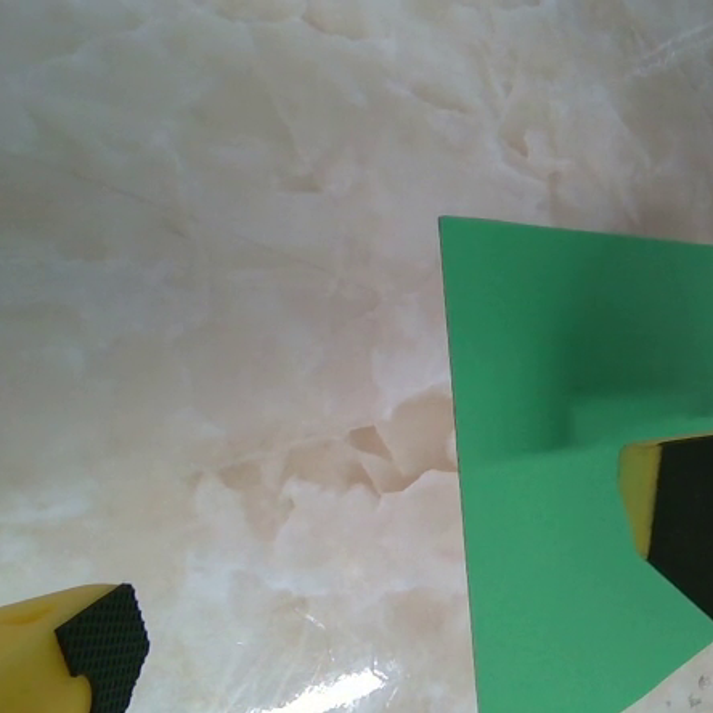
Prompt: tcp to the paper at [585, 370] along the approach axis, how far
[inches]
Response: 5.9

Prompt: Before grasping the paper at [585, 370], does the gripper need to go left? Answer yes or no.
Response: No.

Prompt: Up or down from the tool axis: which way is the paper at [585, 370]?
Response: down

